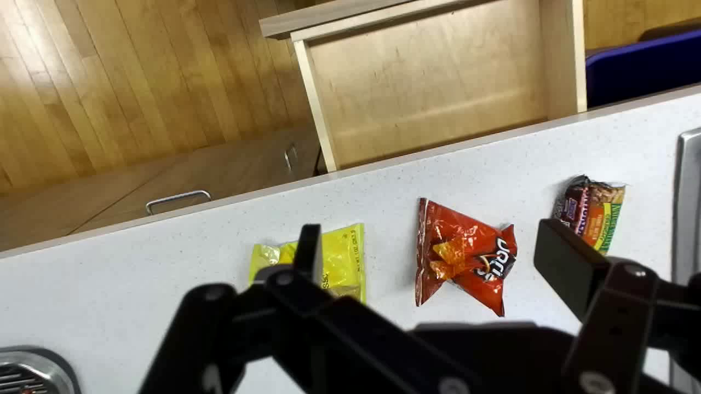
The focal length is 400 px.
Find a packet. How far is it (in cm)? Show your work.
Location: (466, 250)
Edges: (416, 251), (513, 263)
Span in the image = sqrt((513 - 416)**2 + (263 - 251)**2) = 98 px
True span ~ 11.1 cm
Distance from the camera = focal length * true span / span in the image = 400 * 11.1 / 98 = 45.3 cm
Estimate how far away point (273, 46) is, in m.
1.375
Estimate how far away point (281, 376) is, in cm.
61.7
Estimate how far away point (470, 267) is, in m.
0.461
